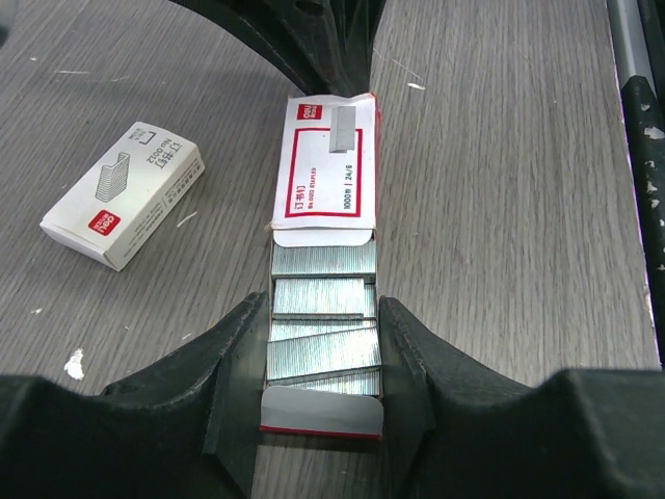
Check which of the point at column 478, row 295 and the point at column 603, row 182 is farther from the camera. The point at column 603, row 182
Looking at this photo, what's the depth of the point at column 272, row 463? 5.2 inches
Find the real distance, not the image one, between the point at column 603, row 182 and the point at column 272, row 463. 6.6 inches
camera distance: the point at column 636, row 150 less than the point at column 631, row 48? Yes
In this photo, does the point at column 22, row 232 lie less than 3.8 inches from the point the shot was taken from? No
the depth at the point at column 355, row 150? 6.6 inches
